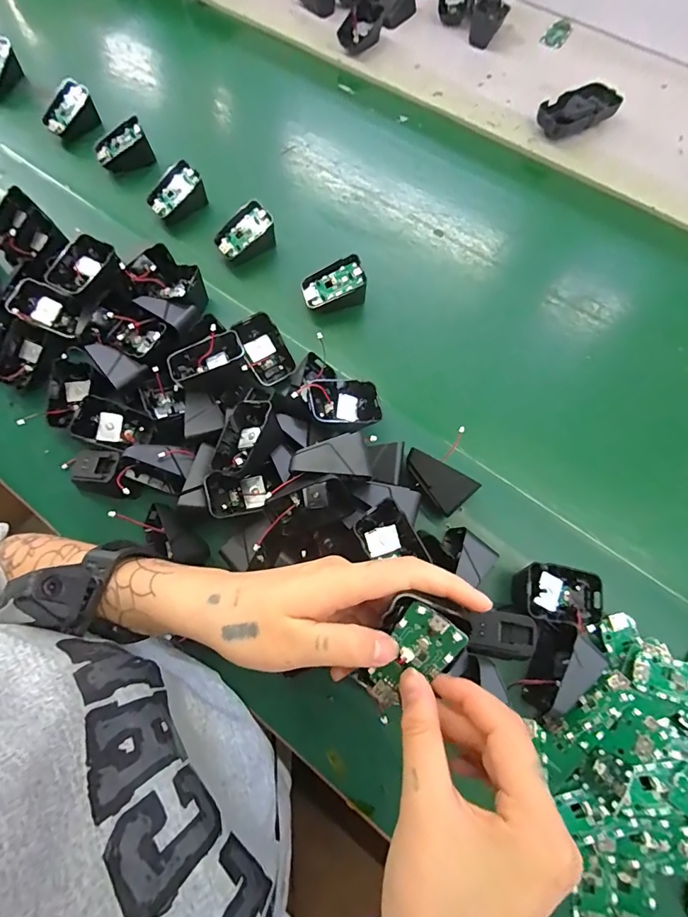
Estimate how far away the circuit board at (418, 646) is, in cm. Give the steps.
Opposite edges: (437, 608), (381, 709)
True size: about 6.1 cm
Size in pixels = sqrt((437 - 381)^2 + (709 - 608)^2) = 115 px
Focal length: about 440 px
Distance from the camera = focal length * true size / size in pixels = 440 * 6.1 / 115 = 23.3 cm
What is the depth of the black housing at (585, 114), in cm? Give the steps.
Opposite edges: (539, 127), (617, 93)
True size: about 11.0 cm
Size in pixels = sqrt((617 - 539)^2 + (127 - 93)^2) = 85 px
Distance from the camera = focal length * true size / size in pixels = 440 * 11.0 / 85 = 56.9 cm
